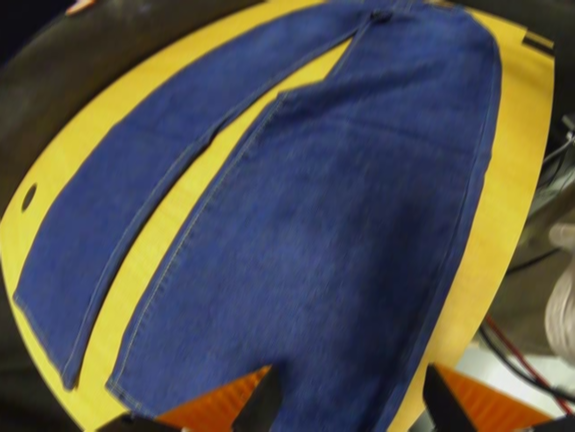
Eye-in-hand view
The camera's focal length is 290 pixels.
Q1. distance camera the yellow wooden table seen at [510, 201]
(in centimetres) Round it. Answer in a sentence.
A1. The yellow wooden table seen at [510, 201] appears at a camera distance of 16 centimetres.

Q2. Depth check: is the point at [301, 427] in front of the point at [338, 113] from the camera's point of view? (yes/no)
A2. yes

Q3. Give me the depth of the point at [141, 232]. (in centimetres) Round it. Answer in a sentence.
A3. The distance between the lens and the point at [141, 232] is 25 centimetres.

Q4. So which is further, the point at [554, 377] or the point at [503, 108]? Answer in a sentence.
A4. Comparing how far the point at [554, 377] and the point at [503, 108] are from the camera, the farther is the point at [554, 377].

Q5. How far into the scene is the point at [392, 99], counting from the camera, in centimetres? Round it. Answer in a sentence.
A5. From the viewpoint of this photo, the point at [392, 99] is 24 centimetres away.

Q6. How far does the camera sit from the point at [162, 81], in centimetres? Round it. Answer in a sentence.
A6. The point at [162, 81] appears at a camera distance of 41 centimetres.

